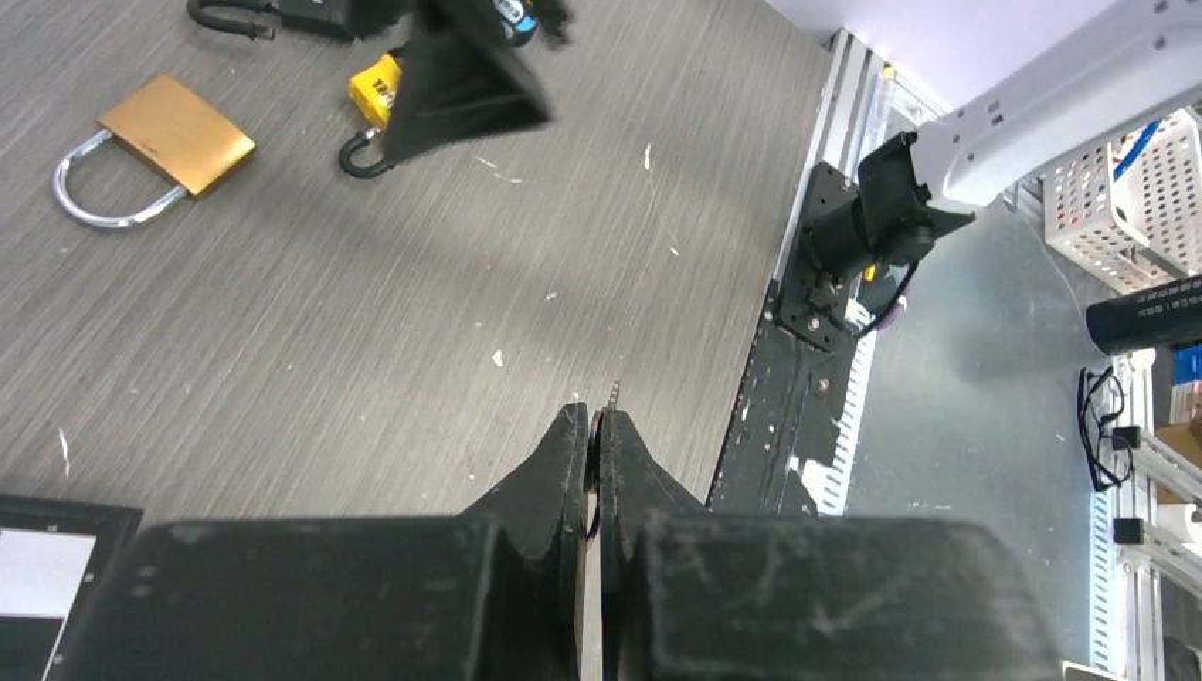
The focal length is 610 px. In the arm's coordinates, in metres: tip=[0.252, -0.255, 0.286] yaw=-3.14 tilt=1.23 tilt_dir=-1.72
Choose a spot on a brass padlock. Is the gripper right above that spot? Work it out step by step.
Brass padlock: at (177, 134)
Spot straight below the gripper: (424, 500)
Gap right in the image ≈ -0.169 m
Gap up in the image ≈ 0.206 m
Image right, in the arm's axes = (cos(yaw), sin(yaw)) = (cos(-3.14), sin(-3.14)) = (-1.000, -0.002)
Image up, in the arm's axes = (-sin(yaw), cos(yaw)) = (0.002, -1.000)
Move = gap right · image right + gap up · image up = -0.169 · (-1.000, -0.002) + 0.206 · (0.002, -1.000) = (0.169, -0.206) m
Target = tip + move = (0.252, -0.255) + (0.169, -0.206) = (0.421, -0.461) m
Length of the move = √(0.169² + (-0.206)²) = 0.266 m
Lined up (within 0.02 m)? 0.266 ≥ 0.02, so no
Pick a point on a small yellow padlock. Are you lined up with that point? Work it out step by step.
Small yellow padlock: at (373, 85)
Spot straight below the gripper: (424, 500)
Gap right in the image ≈ -0.065 m
Gap up in the image ≈ 0.272 m
Image right, in the arm's axes = (cos(yaw), sin(yaw)) = (cos(-3.14), sin(-3.14)) = (-1.000, -0.002)
Image up, in the arm's axes = (-sin(yaw), cos(yaw)) = (0.002, -1.000)
Move = gap right · image right + gap up · image up = -0.065 · (-1.000, -0.002) + 0.272 · (0.002, -1.000) = (0.066, -0.272) m
Target = tip + move = (0.252, -0.255) + (0.066, -0.272) = (0.318, -0.527) m
Length of the move = √(0.066² + (-0.272)²) = 0.280 m
Lined up (within 0.02 m)? 0.280 ≥ 0.02, so no
